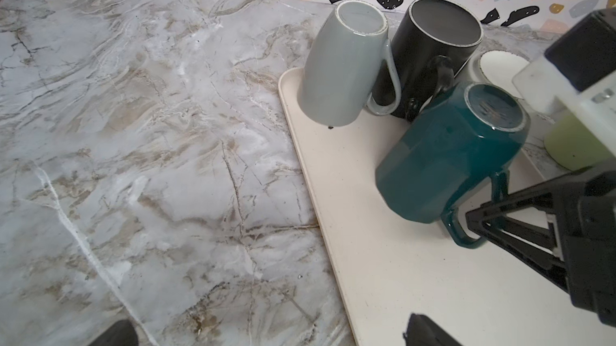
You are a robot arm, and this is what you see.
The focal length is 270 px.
what's the forward distance to the handle at (x=496, y=184) from the fingertips along the tool axis
(in inches) Digits only. Answer: 4.6
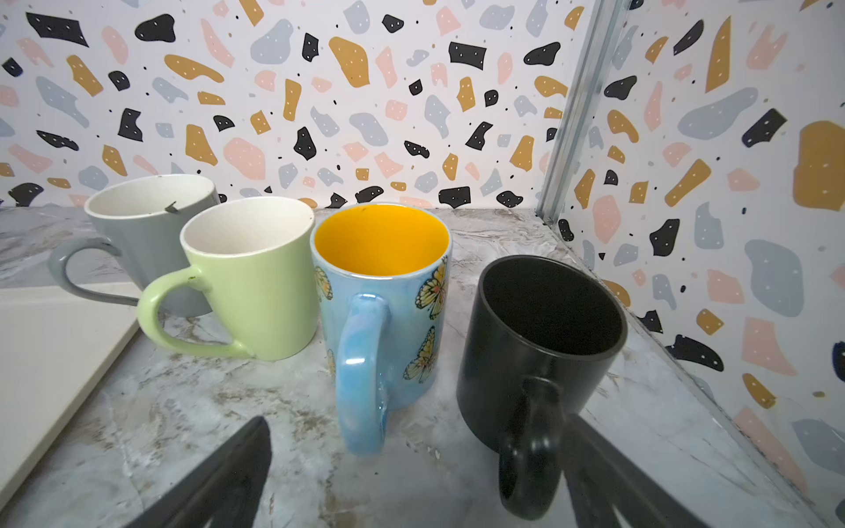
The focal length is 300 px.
what's the forward distance to the black mug at (x=544, y=329) from the fingertips along the tool axis
(in inches) Digits only. Answer: 4.5
